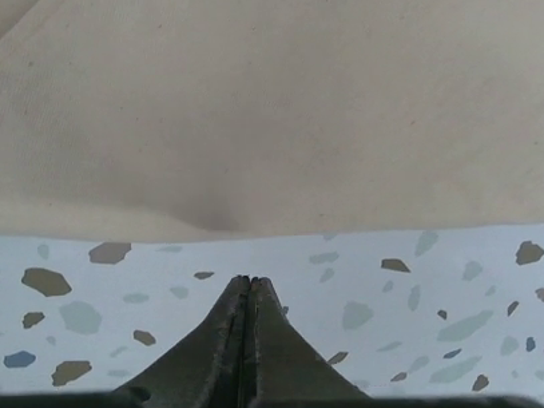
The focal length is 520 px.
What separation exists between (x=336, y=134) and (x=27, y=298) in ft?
0.539

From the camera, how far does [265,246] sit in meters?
0.234

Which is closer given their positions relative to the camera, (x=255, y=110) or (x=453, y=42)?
(x=453, y=42)

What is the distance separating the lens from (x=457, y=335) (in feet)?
0.986

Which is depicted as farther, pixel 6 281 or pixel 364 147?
pixel 6 281

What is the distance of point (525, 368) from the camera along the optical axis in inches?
13.29

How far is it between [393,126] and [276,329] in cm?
7.1

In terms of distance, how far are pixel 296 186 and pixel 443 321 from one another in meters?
0.171

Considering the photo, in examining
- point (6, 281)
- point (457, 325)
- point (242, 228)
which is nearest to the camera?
point (242, 228)

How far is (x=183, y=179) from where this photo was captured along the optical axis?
6.71 inches

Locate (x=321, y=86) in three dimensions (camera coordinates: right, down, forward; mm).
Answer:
(13, -32, 141)

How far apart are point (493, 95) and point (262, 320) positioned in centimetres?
9.0

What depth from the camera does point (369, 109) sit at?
141 millimetres

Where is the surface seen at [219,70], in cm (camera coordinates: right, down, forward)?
(-1.5, -3.8, 15.0)

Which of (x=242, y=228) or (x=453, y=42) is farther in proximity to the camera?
(x=242, y=228)

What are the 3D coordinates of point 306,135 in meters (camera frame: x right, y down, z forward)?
(0.010, -0.020, 0.151)

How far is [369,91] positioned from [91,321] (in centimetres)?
17.8

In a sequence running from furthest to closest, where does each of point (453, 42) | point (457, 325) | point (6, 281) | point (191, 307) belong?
point (457, 325) → point (191, 307) → point (6, 281) → point (453, 42)

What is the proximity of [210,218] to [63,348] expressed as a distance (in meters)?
0.132

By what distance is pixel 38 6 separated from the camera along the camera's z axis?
0.486 feet

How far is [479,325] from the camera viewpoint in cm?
29.8

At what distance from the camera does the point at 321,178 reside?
159 mm

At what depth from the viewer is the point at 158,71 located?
0.152 metres
